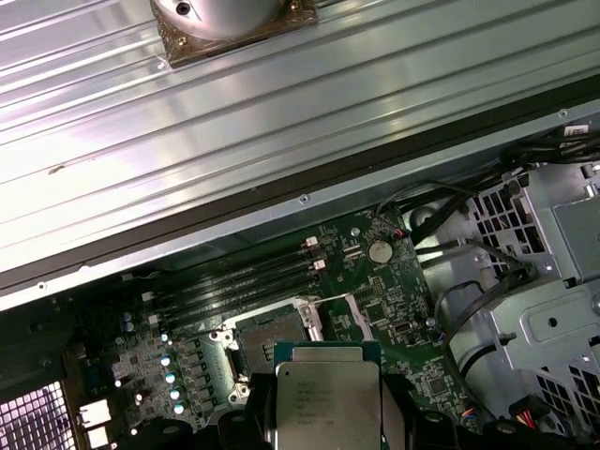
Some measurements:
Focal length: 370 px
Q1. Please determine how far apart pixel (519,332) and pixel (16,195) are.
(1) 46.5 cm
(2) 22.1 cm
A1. 1

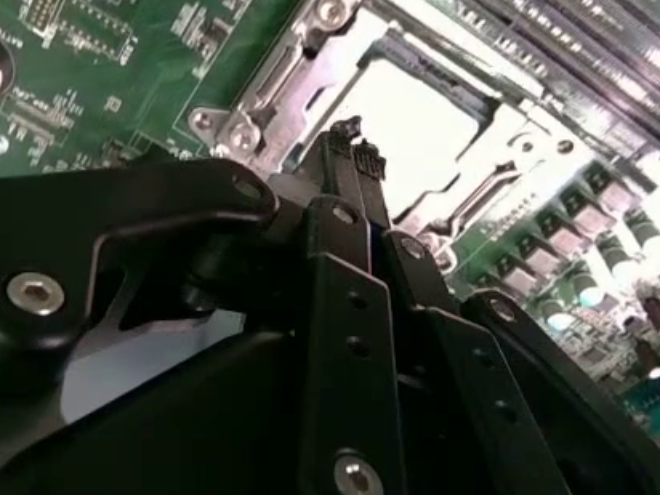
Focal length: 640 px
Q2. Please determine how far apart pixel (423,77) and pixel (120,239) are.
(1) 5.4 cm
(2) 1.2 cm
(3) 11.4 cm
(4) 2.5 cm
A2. 3

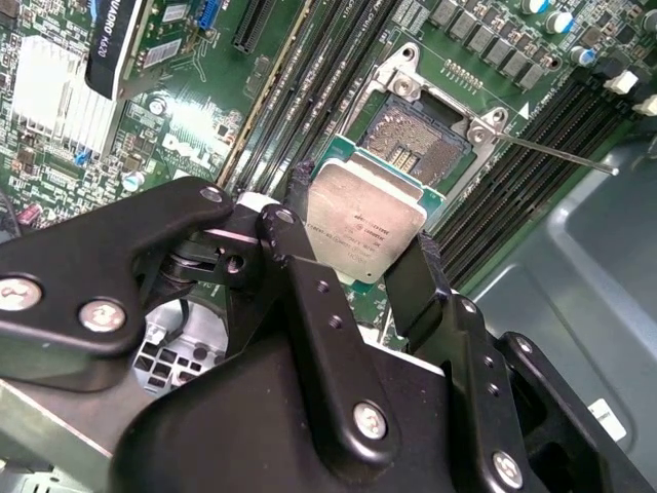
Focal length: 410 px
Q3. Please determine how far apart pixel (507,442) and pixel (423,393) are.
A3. 1.8 cm

